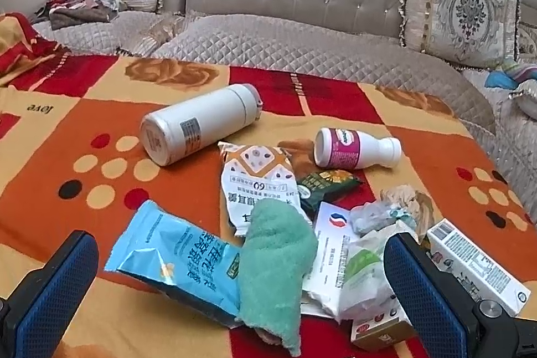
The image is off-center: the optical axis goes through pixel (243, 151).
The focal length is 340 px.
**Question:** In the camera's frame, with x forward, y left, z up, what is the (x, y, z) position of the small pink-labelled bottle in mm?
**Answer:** (393, -135, -7)

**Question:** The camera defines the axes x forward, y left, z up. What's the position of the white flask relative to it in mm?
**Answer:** (395, 50, 22)

